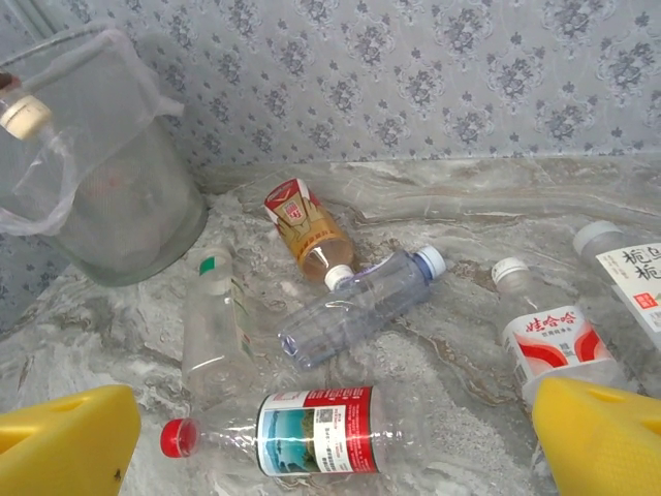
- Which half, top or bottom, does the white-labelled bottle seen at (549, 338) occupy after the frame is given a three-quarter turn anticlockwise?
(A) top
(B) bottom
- B
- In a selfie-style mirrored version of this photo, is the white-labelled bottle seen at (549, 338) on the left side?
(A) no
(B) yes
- B
